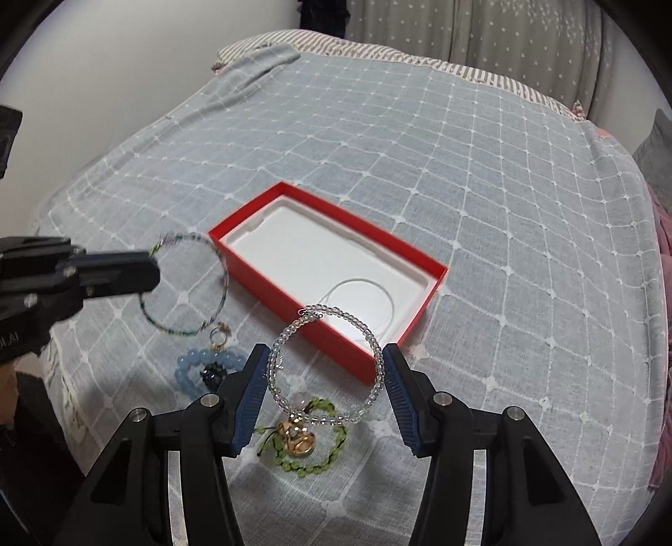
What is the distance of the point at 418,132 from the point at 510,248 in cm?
34.2

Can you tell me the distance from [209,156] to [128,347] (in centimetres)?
36.9

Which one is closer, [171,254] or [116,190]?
[171,254]

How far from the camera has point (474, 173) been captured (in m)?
0.372

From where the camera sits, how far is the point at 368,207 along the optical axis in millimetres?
300

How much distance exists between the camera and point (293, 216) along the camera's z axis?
238 millimetres

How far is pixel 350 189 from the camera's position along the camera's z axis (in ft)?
1.056

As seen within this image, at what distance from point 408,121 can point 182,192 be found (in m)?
0.504

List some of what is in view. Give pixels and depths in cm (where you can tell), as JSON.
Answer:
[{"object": "open red box", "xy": [336, 340], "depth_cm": 15.8}, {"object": "gold charm", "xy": [300, 442], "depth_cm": 15.1}, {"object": "small ring", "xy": [219, 336]}, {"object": "grey checked blanket", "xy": [462, 167], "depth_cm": 38.1}, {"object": "blue bead bracelet", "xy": [185, 368]}, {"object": "clear bead bracelet", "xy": [378, 360]}]

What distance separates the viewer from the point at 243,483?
0.136m

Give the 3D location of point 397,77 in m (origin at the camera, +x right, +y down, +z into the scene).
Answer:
(0.209, -0.631, 0.578)

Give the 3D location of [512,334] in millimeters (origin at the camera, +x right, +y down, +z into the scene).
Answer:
(178, 49, 200)

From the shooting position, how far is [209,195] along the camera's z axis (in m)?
0.326

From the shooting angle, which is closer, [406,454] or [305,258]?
[406,454]

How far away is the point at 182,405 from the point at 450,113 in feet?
2.481

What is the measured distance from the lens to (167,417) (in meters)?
0.066

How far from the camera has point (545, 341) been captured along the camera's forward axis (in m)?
0.189
